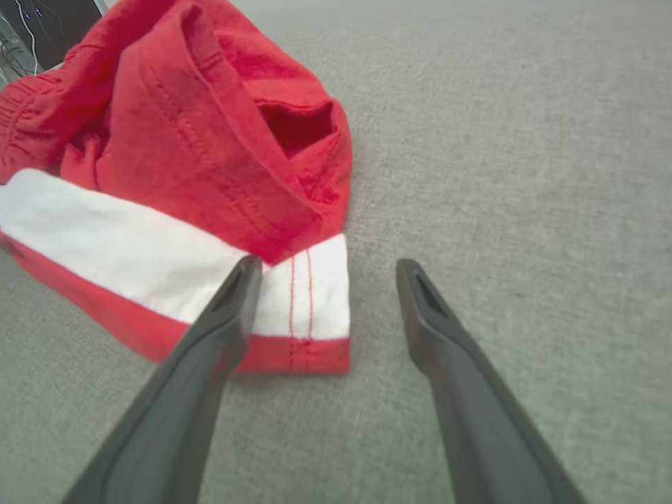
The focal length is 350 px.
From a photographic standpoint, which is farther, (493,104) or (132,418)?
(493,104)

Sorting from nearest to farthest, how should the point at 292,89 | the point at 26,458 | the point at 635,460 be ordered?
the point at 635,460 → the point at 26,458 → the point at 292,89

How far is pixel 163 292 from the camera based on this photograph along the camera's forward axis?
0.364ft

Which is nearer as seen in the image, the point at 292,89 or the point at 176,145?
the point at 176,145

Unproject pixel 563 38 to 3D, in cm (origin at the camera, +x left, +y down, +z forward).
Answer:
(-14.1, -13.2, 20.9)

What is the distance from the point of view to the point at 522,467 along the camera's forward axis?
2.12 inches

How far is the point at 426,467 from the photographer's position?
0.088 metres

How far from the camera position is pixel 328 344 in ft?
0.338

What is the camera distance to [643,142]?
13.6cm

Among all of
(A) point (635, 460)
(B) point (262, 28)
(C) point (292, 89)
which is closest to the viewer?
(A) point (635, 460)

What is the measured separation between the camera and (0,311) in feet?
0.495

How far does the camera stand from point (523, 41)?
213 millimetres

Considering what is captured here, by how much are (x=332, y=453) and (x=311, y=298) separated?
44 mm

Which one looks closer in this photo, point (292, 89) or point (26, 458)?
point (26, 458)

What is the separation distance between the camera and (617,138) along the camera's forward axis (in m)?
0.140

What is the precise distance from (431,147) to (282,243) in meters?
0.084

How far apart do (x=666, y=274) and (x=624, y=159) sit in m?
0.054

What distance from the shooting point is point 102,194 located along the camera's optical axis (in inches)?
5.00

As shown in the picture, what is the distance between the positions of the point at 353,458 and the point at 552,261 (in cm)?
8.6

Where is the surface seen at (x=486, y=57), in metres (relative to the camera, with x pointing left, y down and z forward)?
(-0.090, -0.117, 0.205)

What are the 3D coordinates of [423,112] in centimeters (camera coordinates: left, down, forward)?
(-4.5, -7.1, 17.4)

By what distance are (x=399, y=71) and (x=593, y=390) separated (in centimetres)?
19.1

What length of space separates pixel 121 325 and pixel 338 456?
0.081m
